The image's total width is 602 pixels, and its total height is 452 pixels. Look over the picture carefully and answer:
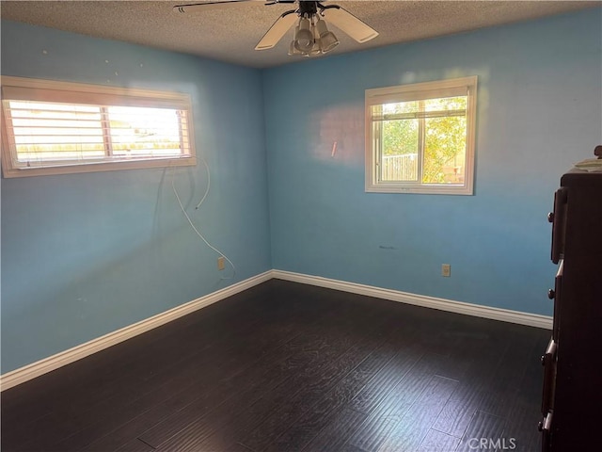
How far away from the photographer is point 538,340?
2914 millimetres

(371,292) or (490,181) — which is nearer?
(490,181)

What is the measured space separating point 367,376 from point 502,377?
2.80 feet

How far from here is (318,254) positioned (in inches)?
169

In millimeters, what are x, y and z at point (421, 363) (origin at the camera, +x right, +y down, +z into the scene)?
(835, 946, 2689)

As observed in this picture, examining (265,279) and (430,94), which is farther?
(265,279)

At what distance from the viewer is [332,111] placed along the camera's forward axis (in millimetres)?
3906

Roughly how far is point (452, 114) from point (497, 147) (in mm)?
456

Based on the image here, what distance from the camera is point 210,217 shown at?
152 inches

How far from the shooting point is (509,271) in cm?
320

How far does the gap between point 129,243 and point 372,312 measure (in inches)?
86.4

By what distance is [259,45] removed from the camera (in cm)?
231

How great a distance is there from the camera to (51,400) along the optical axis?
241cm

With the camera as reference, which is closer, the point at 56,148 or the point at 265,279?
the point at 56,148

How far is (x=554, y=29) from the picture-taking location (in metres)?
2.78

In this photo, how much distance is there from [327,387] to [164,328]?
5.48 feet

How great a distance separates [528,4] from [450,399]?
2.52 m

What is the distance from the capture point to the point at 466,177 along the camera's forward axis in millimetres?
3279

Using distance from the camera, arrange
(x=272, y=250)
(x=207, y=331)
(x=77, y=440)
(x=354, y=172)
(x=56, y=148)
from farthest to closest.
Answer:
1. (x=272, y=250)
2. (x=354, y=172)
3. (x=207, y=331)
4. (x=56, y=148)
5. (x=77, y=440)

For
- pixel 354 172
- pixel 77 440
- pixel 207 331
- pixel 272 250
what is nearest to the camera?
pixel 77 440

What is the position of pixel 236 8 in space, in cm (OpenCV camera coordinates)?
(-39, -133, 238)

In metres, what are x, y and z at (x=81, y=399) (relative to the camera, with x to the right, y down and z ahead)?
(-1.36, 1.07, 2.41)

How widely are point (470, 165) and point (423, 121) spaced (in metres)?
0.57
